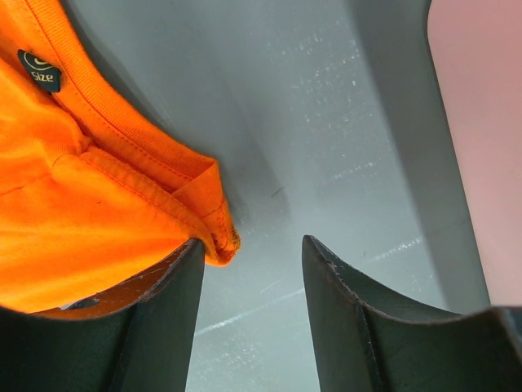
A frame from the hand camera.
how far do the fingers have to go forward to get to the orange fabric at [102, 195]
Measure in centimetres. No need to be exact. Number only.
1

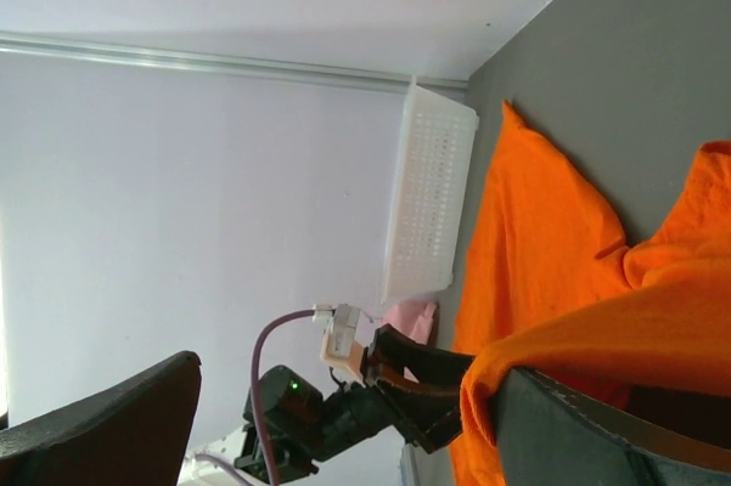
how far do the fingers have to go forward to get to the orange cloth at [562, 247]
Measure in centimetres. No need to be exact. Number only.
17

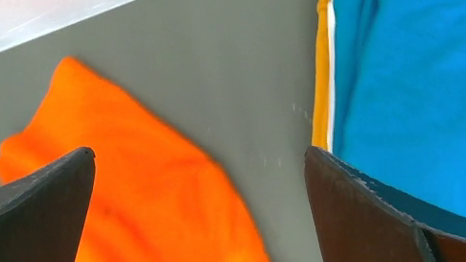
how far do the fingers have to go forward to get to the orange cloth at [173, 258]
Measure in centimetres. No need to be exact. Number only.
2

